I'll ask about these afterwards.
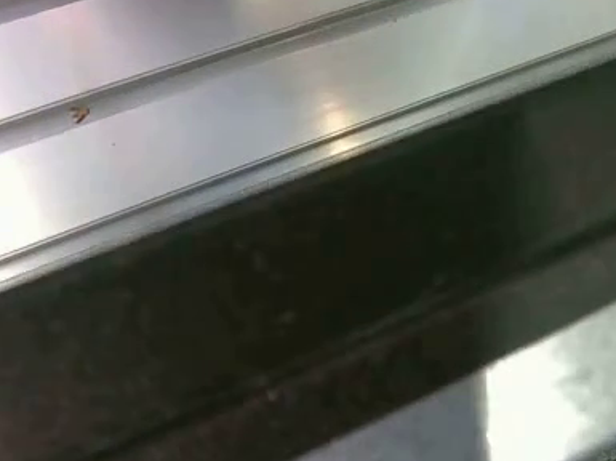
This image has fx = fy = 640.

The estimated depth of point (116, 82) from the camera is 0.201 m.
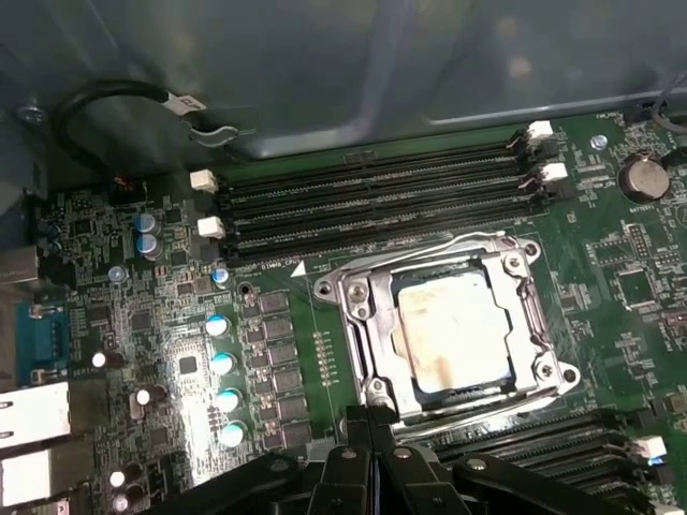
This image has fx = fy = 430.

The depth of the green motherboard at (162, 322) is 0.170 m.
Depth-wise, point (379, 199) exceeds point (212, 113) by 0.030 m.
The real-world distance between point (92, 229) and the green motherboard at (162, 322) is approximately 0.050 m.
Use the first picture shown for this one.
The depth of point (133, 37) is 0.206 m.
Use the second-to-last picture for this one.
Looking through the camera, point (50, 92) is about 0.197 m away.
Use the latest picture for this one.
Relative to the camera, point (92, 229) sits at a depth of 0.177 m.
